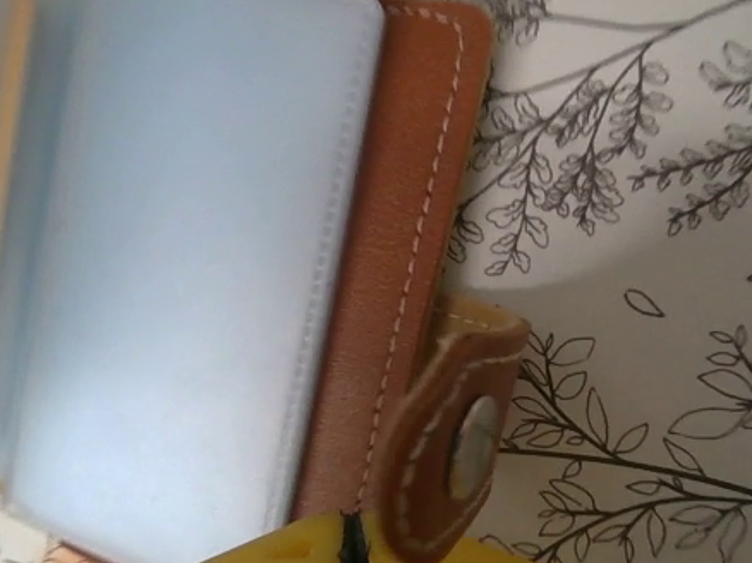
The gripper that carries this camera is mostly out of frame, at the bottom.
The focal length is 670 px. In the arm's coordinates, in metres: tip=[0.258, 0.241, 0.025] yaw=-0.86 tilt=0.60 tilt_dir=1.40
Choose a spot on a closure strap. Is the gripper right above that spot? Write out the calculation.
Closure strap: pixel (452, 436)
Going straight down, the gripper lands at: (389, 513)
Gap right in the picture: about 0.013 m
Gap up in the picture: about 0.015 m
Picture right, in the arm's axes = (cos(yaw), sin(yaw)) = (cos(-0.86), sin(-0.86)) = (0.652, -0.758)
Picture up, in the arm's axes = (-sin(yaw), cos(yaw)) = (0.758, 0.652)
Move = gap right * picture right + gap up * picture up = 0.013 * (0.652, -0.758) + 0.015 * (0.758, 0.652) = (0.020, 0.000) m
Target = tip + move = (0.258, 0.241) + (0.020, 0.000) = (0.278, 0.241) m
Distance to move = sqrt(0.020^2 + 0.000^2) = 0.02000 m
Lined up (within 0.02 m)? 0.02000 >= 0.02, so no
